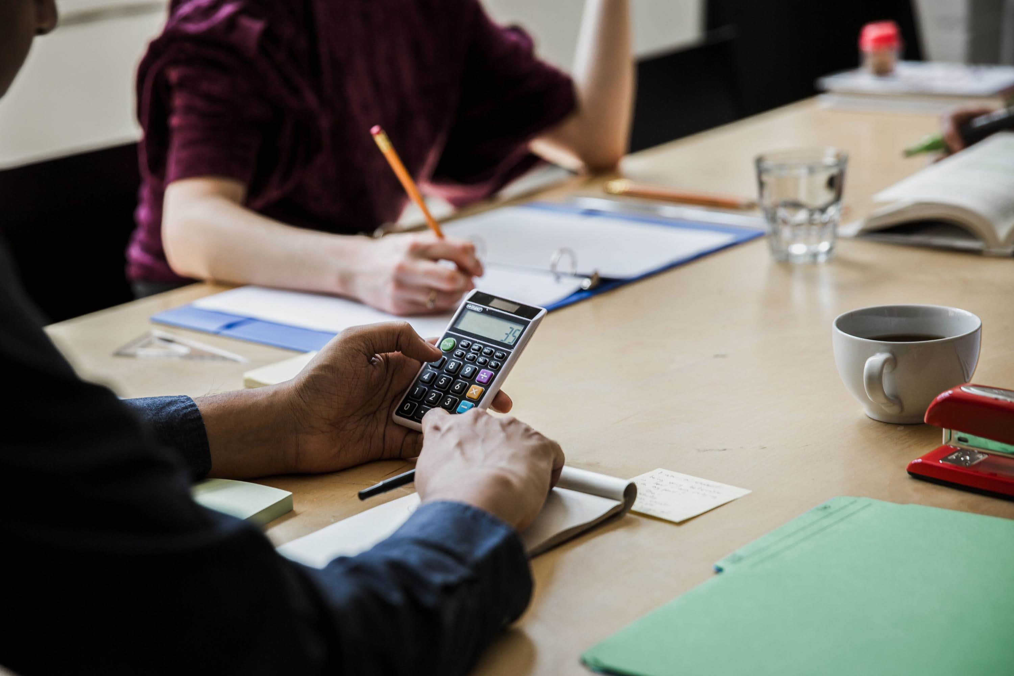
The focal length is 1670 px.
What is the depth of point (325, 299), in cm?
135.1
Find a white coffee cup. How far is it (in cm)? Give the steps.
Position in the image: (904, 357)
Endpoints: (838, 369), (980, 340)
Size in pixels = √((980 - 838)² + (369 - 340)²) = 145 px
Actual size ≈ 8.7 cm
Depth = focal length · actual size / size in pixels = 1670 · 8.7 / 145 = 100.2 cm
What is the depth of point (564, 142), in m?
1.778
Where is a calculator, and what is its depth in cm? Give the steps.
Position in the image: (472, 358)
Endpoints: (407, 425), (522, 303)
Size in pixels = √((522 - 407)² + (425 - 303)²) = 168 px
Actual size ≈ 10.5 cm
Depth = focal length · actual size / size in pixels = 1670 · 10.5 / 168 = 104.4 cm
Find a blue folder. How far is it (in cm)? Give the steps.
Position in the image: (318, 338)
Endpoints: (151, 318), (759, 232)
Size in pixels = √((759 - 151)² + (318 - 232)²) = 614 px
Actual size ≈ 47.9 cm
Depth = focal length · actual size / size in pixels = 1670 · 47.9 / 614 = 130.3 cm
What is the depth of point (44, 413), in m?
0.752
